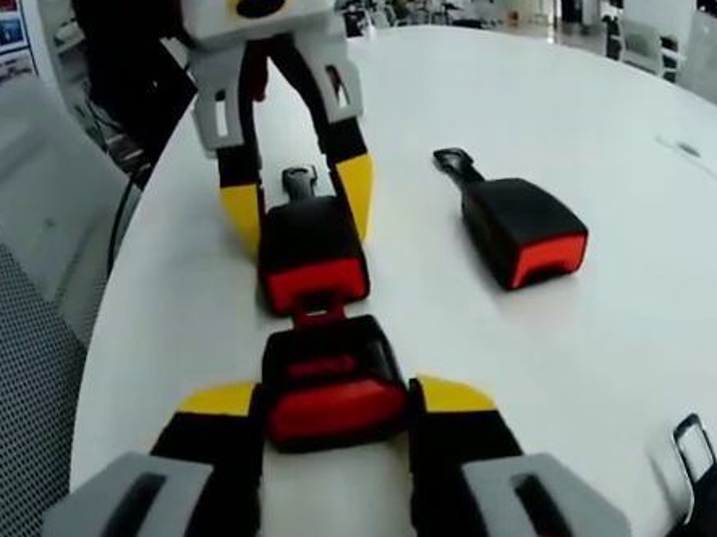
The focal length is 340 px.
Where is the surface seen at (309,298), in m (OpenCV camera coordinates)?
(-0.022, 0.014, 0.154)

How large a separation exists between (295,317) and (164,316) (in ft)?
0.278

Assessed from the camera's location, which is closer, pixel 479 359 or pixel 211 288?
pixel 479 359

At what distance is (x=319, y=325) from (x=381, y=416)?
0.043 meters

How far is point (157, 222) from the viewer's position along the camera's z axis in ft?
0.806

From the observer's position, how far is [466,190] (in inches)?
7.58

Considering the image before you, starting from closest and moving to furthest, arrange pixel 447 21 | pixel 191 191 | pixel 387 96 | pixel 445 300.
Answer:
pixel 445 300
pixel 191 191
pixel 387 96
pixel 447 21

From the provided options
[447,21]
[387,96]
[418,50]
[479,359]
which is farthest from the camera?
[447,21]

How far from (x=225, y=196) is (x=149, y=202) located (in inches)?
6.20

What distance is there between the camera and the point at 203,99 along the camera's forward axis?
0.157 m

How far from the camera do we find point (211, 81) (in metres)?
0.153

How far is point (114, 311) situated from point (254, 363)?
110mm

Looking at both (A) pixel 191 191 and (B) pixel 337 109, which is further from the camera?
(A) pixel 191 191

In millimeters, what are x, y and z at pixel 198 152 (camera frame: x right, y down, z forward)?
(-186, -133, 350)

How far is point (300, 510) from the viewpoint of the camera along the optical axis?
0.325ft

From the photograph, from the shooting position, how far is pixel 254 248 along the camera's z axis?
0.194 meters

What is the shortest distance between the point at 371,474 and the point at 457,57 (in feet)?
2.463

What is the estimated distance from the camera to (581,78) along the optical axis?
0.481 m

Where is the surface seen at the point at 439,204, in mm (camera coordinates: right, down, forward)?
(55, -42, 224)

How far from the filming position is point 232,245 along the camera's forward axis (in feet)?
0.699

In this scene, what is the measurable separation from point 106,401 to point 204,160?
0.278 metres

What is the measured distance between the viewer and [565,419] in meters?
0.111

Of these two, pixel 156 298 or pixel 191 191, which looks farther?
pixel 191 191
